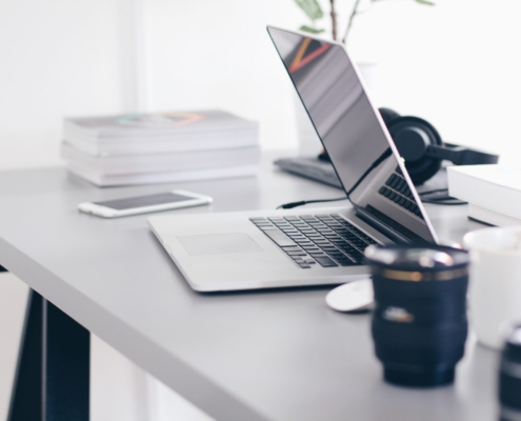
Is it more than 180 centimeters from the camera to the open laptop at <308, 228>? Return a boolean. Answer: False
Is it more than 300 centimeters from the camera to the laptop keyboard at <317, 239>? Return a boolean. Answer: False
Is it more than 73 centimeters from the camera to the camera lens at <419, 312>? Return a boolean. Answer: True
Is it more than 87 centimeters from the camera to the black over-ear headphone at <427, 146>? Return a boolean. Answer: True
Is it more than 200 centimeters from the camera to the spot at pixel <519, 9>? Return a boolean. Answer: True
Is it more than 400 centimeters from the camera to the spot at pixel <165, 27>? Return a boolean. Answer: False
